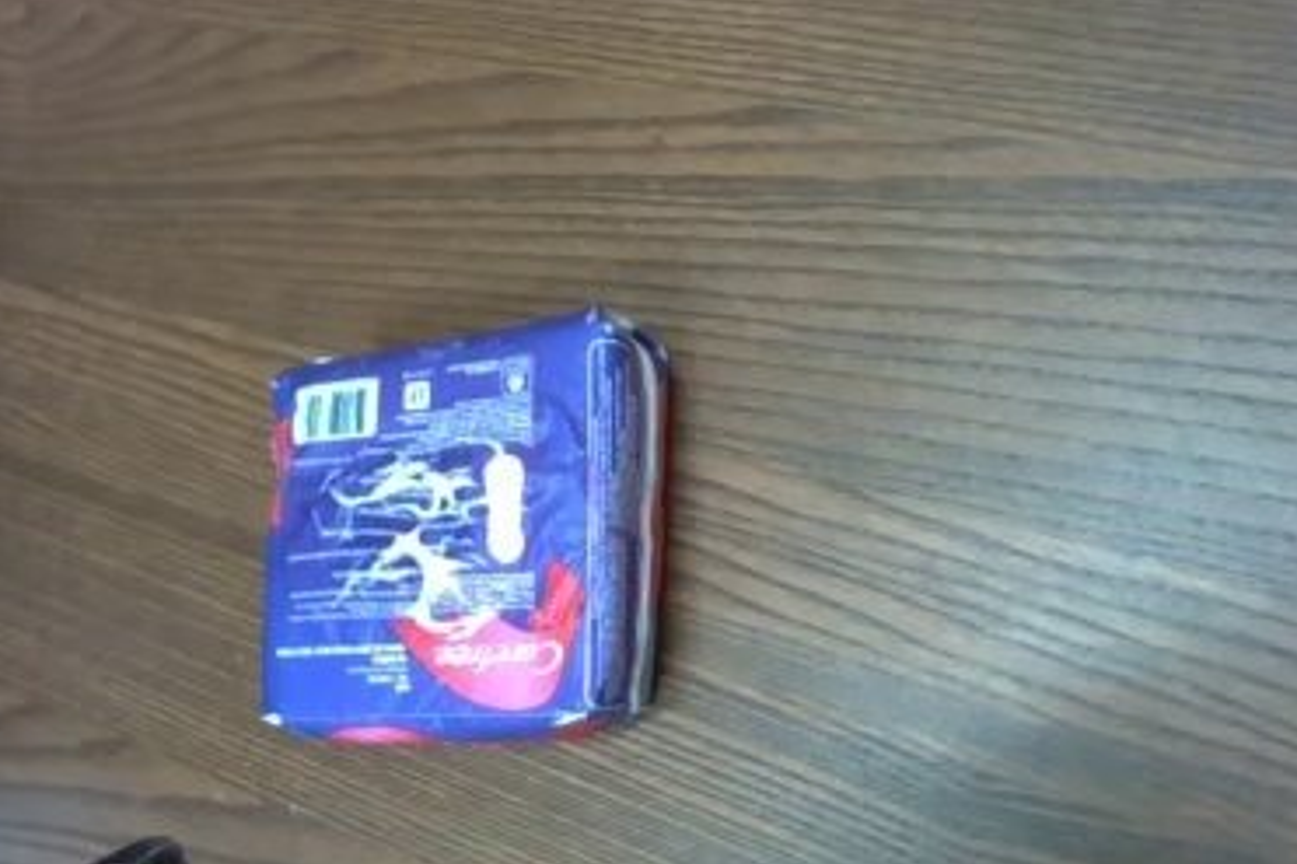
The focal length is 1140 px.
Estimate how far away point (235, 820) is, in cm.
41.5
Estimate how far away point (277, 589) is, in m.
0.358
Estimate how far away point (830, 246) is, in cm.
37.6
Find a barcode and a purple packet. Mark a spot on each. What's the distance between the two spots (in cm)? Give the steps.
Barcode: pixel (337, 407), depth ~ 36.0 cm
Purple packet: pixel (459, 596), depth ~ 33.5 cm
Gap across the image ~ 7.3 cm
Depth gap = 36.0 - 33.5 = 2.5 cm
Straight-line distance = sqrt(gap across the image**2 + depth gap**2) = sqrt(7.3**2 + 2.5**2) = 7.7 cm
